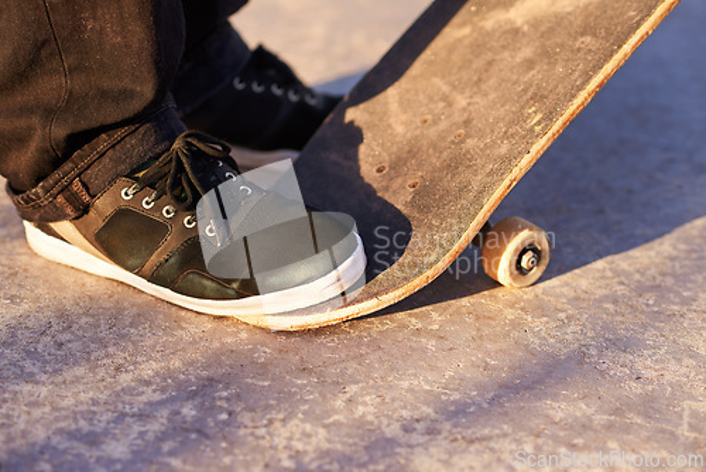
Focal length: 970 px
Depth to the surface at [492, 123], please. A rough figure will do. 86 cm
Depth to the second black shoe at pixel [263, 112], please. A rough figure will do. 106 cm
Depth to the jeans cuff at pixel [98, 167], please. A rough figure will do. 78 cm
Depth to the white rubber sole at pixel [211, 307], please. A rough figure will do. 77 cm
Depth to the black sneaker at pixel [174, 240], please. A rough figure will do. 77 cm
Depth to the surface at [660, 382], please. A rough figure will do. 74 cm
